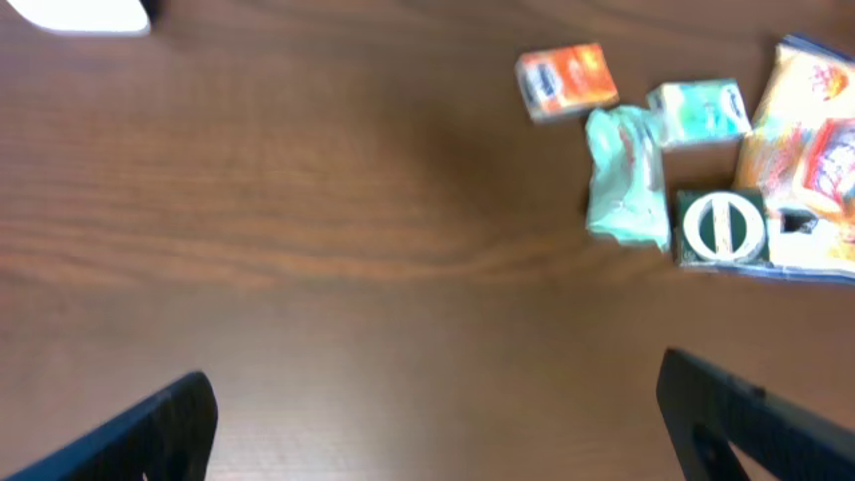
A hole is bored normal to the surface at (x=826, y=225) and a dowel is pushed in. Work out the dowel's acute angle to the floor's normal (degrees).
About 19 deg.
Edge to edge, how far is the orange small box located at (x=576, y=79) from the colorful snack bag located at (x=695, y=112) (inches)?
About 1.6 in.
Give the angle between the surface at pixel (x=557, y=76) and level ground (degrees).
About 6 deg.
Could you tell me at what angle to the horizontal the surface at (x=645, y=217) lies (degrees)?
About 24 deg.
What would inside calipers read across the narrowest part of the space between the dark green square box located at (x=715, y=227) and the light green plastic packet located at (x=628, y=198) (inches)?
About 0.4 in.
